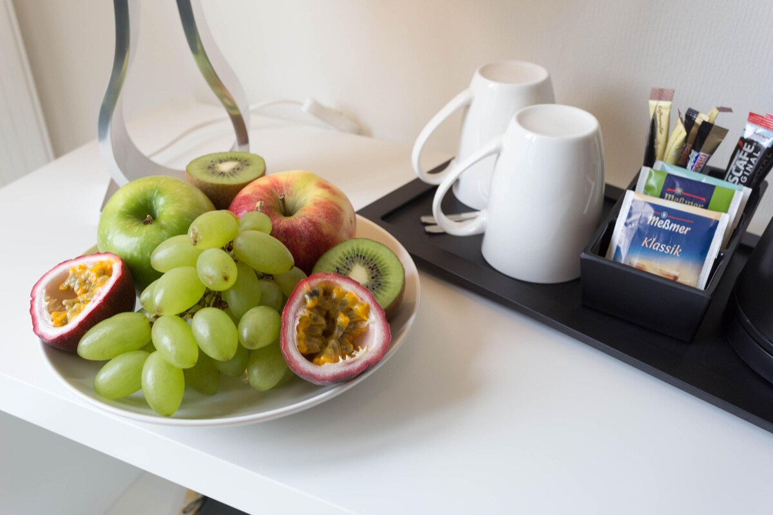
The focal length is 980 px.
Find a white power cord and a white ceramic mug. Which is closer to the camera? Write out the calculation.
White power cord: at (305, 107), depth ≈ 91.6 cm
White ceramic mug: at (537, 194), depth ≈ 63.7 cm
Depths: 63.7 < 91.6
Closer: white ceramic mug
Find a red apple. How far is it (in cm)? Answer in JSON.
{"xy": [300, 213], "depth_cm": 65.0}
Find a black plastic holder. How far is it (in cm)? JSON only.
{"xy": [650, 287], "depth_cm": 60.3}
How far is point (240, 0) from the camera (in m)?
0.912
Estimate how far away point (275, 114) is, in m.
0.979
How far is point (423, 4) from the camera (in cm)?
82.7
